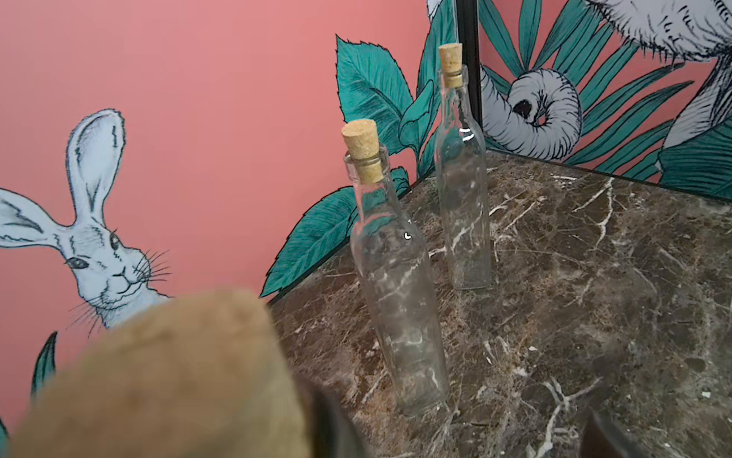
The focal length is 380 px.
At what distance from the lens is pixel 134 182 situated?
0.444 m

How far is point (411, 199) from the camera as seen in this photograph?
67.8 centimetres

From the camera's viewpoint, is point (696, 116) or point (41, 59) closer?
point (41, 59)

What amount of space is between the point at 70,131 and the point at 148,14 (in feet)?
0.426

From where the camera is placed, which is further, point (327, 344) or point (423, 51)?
point (423, 51)

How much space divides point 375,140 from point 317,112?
34.9 centimetres

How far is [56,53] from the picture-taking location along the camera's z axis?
1.241 feet

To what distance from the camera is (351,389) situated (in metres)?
0.422

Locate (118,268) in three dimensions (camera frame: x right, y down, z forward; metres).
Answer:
(-0.261, 0.040, 0.456)

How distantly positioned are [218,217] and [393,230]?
31.5cm

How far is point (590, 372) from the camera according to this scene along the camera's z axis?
0.358 m

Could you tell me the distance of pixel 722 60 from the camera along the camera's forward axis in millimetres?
461

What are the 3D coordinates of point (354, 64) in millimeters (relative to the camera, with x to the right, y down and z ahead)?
(-14, -238, 592)

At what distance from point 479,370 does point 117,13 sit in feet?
1.596

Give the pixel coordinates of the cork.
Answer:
(153, 421)

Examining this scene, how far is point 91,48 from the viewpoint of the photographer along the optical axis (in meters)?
0.392

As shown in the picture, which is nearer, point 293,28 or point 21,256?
point 21,256

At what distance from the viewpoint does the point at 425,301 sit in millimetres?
301
